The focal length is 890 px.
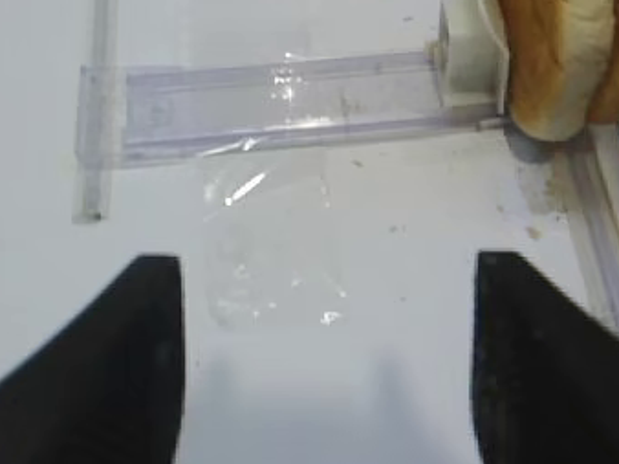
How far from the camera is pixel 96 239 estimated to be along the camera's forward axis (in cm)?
30.5

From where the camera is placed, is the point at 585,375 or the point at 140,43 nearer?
the point at 585,375

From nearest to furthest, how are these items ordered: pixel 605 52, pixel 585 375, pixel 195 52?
pixel 585 375, pixel 605 52, pixel 195 52

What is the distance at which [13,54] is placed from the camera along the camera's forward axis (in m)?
0.339

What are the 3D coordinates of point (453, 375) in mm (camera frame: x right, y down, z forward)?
(44, 43, 283)

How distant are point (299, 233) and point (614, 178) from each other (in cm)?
11.0

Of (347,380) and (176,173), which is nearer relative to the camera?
(347,380)

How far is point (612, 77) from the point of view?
258 mm

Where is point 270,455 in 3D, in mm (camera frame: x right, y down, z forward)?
(-11, 64, 275)

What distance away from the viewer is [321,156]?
1.038 feet

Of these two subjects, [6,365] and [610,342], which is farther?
[6,365]

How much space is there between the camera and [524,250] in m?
0.300

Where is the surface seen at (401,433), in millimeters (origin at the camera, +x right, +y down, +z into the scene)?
(27, 59, 276)

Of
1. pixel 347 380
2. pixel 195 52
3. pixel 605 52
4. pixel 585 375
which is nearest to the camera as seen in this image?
pixel 585 375

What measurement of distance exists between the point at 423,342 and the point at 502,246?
0.043m

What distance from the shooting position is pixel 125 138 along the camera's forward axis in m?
0.322

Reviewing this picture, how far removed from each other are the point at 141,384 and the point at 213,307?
0.639ft

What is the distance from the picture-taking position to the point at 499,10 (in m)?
0.277

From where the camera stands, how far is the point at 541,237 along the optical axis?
0.301 meters

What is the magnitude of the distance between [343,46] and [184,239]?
97 millimetres

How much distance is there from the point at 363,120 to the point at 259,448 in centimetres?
11.8

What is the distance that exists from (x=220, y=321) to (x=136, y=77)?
0.102m

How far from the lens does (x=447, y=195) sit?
0.309 m
